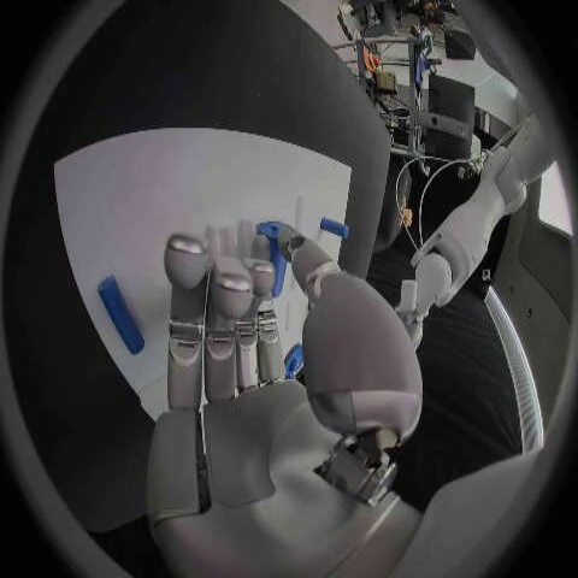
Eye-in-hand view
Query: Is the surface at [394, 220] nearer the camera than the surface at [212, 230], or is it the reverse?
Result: The surface at [212, 230] is closer.
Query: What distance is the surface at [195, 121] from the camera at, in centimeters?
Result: 8.5 cm or so.
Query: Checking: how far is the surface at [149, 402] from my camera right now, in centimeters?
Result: It's 12.2 cm away.
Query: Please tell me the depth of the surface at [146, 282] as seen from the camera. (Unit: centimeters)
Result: 10.0 cm, roughly.
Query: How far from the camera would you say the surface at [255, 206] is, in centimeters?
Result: Estimated at 15.1 cm.
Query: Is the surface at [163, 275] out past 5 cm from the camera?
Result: Yes
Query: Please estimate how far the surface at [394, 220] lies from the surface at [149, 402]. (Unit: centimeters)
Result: roughly 160.9 cm
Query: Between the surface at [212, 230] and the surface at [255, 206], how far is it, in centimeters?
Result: Approximately 4.8 cm.
